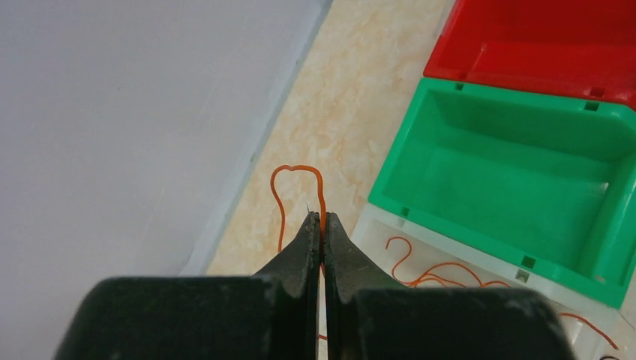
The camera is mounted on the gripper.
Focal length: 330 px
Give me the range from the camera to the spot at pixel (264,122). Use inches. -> around 19.2 in
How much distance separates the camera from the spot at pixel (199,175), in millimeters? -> around 450 mm
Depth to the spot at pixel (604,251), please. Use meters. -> around 0.214 m
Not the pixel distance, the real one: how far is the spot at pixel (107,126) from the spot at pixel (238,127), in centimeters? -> around 17.0 cm
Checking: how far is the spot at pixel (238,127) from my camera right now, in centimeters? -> around 47.2 cm
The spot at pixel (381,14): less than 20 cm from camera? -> no
